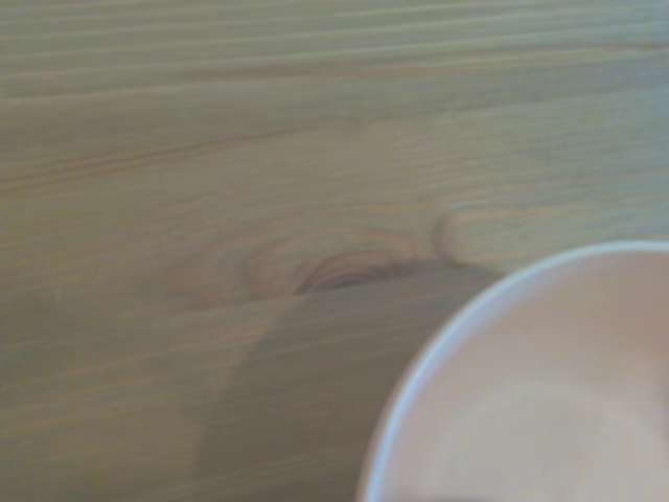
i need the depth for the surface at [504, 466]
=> I'd say 16.7 centimetres.
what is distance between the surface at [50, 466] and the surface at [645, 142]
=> About 19.1 centimetres apart.
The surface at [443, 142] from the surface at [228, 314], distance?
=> Approximately 8.0 centimetres.
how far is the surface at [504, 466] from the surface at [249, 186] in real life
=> I'd say 10.0 centimetres.
